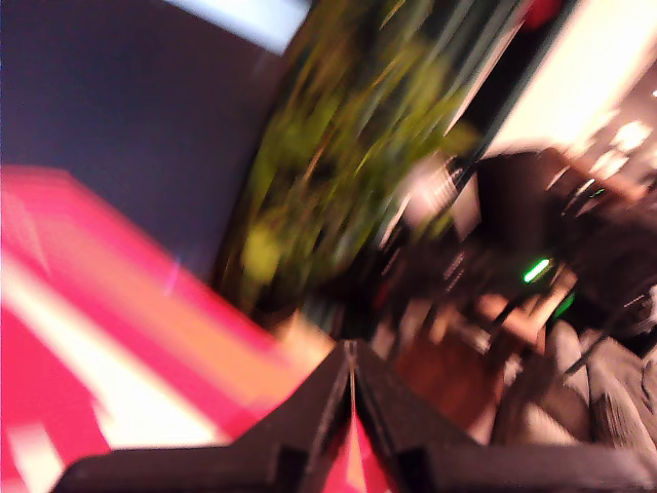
Q: Work out whether the spot at pixel x=532, y=192 or the spot at pixel x=282, y=434 is the more distant one.
A: spot at pixel x=532, y=192
Q: Find which of the spot at pixel x=99, y=143 and the spot at pixel x=313, y=407 lies farther from the camera.
A: spot at pixel x=99, y=143
Q: How far away from the viewer does the spot at pixel x=153, y=244 sit? (Unit: m) Just the number.
A: 0.466
Q: Estimate, in the real 3D scene, the distance from the spot at pixel x=99, y=143 to the spot at pixel x=81, y=91. (Unit: m) Just the number.
A: 0.042
Q: how about the spot at pixel x=81, y=91, is it farther than 0.2 metres from the camera
Answer yes or no.
A: yes
